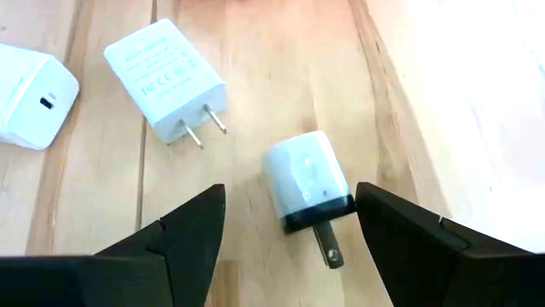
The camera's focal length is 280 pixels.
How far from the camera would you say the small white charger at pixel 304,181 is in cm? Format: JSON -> {"value_cm": 11}
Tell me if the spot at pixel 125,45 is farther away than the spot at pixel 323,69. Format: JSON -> {"value": false}
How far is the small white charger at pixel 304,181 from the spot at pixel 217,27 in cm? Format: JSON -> {"value_cm": 11}
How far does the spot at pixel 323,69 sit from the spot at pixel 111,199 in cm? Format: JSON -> {"value_cm": 13}
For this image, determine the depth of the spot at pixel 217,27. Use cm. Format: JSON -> {"value_cm": 16}
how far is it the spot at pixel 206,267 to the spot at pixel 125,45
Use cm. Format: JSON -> {"value_cm": 10}
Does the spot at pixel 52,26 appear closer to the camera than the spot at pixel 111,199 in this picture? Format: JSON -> {"value": false}
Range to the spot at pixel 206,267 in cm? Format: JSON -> {"value_cm": 8}
